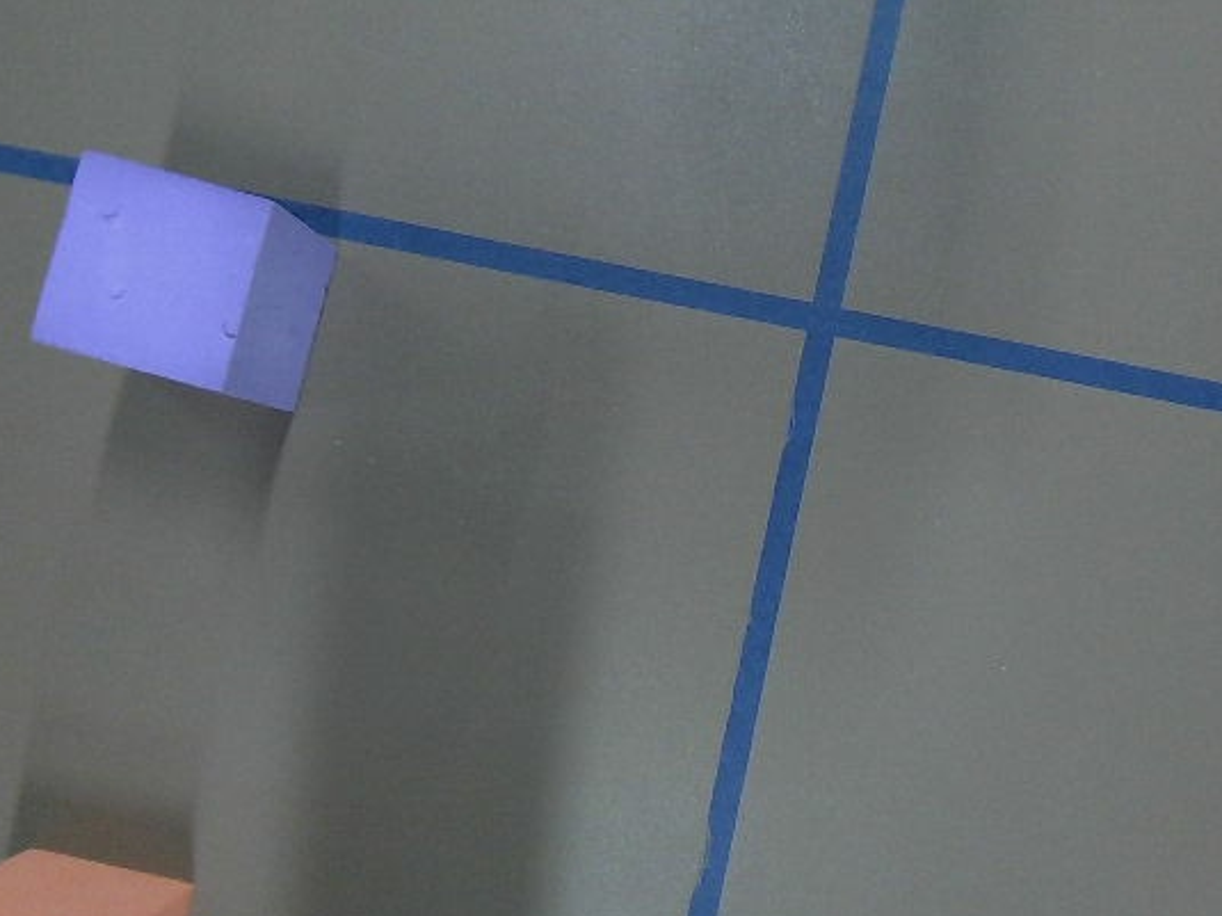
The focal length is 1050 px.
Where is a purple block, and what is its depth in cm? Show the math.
Pixel: (188, 279)
Edge pixels: (161, 376), (215, 185)
Size in the image = √((215 − 161)² + (376 − 185)²) = 198 px
Real size ≈ 6.0 cm
Depth = focal length × real size / size in the image = 1050 × 6.0 / 198 = 31.8 cm
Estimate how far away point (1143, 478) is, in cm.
37.0
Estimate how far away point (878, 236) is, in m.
0.37
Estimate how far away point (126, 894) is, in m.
0.35
